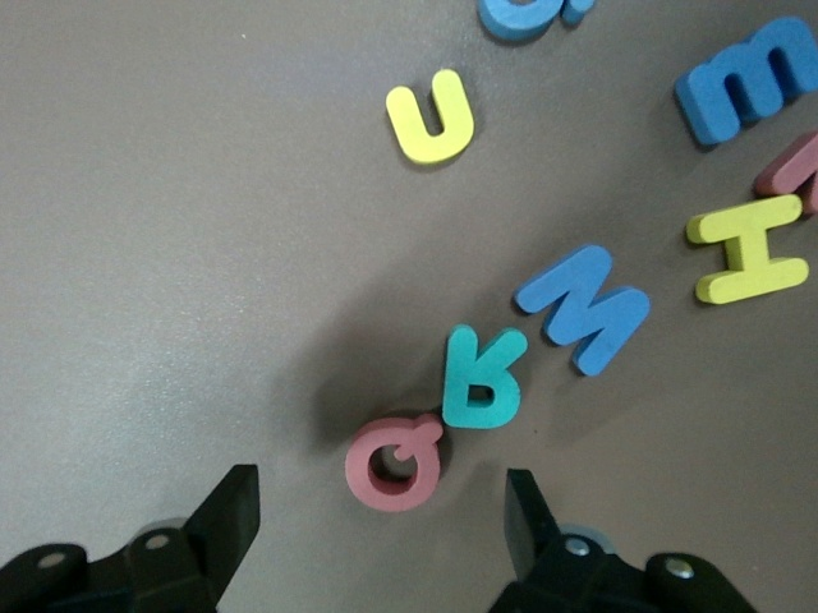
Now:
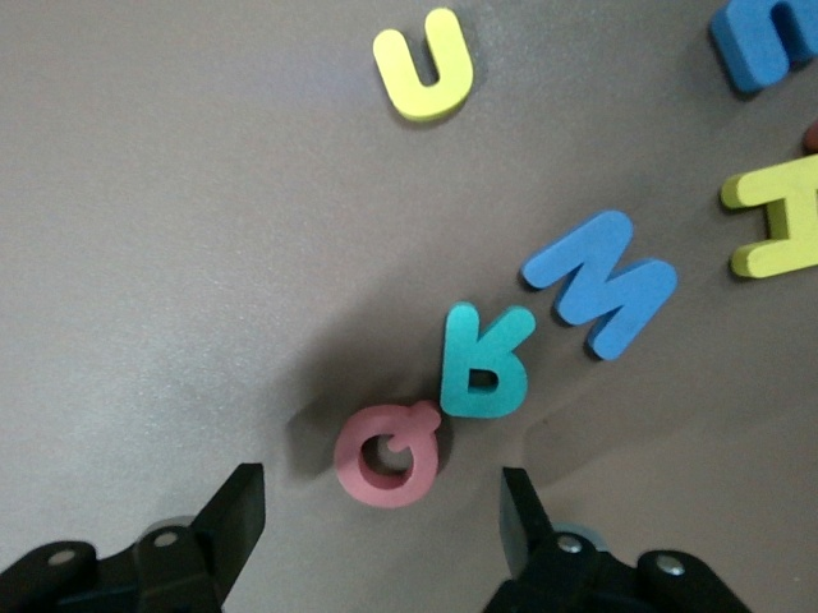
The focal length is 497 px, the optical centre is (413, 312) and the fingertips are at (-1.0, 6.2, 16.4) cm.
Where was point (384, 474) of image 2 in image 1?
[390, 481]
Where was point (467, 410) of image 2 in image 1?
[466, 421]
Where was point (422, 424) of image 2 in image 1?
[425, 435]
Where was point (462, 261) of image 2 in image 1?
[461, 288]
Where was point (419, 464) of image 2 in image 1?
[423, 471]
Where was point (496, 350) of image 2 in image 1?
[492, 368]
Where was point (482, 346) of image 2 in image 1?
[480, 365]
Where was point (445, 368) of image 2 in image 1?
[447, 384]
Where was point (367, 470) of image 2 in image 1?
[374, 477]
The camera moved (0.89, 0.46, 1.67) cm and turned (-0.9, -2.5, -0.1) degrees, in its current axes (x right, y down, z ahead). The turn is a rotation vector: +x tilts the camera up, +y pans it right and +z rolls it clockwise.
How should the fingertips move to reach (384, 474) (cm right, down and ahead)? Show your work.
In image 1: (390, 481)
Lens distortion: small
Corrected for the turn = (390, 481) rotated by (0.9, 2.5, 0.1) degrees = (411, 472)
Shift in x = 411 - 384 = 27 px
Pixels from centre = 411 - 413 = -2 px
Depth = (focal length * move right - pixels from centre * move ahead) / shift = (497 * 0.89 - (-2) * 1.67) / 27 = (442.33 - (-3.34)) / 27 = 445.67 / 27 = 16.5 cm
Right of the camera = (x - centre x) * depth / focal length = (384 - 413) * 16.5 / 497 = -1.0 cm
Down from the camera = (y - centre y) * depth / focal length = (474 - 312) * 16.5 / 497 = 5.4 cm
Offset = (right, down, depth) - fingertips = (-1.0, 5.4, 16.5) - (-1.0, 6.2, 16.4) = (0.0, -0.8, 0.1) cm
If I closed now, would that point be between the fingertips? yes
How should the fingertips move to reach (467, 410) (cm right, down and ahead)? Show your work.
In image 1: (466, 421)
Lens distortion: small
Corrected for the turn = (466, 421) rotated by (0.9, 2.5, 0.1) degrees = (488, 414)
Shift in x = 488 - 467 = 21 px
Pixels from centre = 488 - 413 = 75 px
Depth = (focal length * move right - pixels from centre * move ahead) / shift = (497 * 0.89 - 75 * 1.67) / 21 = (442.33 - 125.25) / 21 = 317.08 / 21 = 15.1 cm
Right of the camera = (x - centre x) * depth / focal length = (467 - 413) * 15.1 / 497 = 1.6 cm
Down from the camera = (y - centre y) * depth / focal length = (410 - 312) * 15.1 / 497 = 3.0 cm
Offset = (right, down, depth) - fingertips = (1.6, 3.0, 15.1) - (-1.0, 6.2, 16.4) = (2.6, -3.2, -1.3) cm
If I closed now, would that point be between the fingertips? no
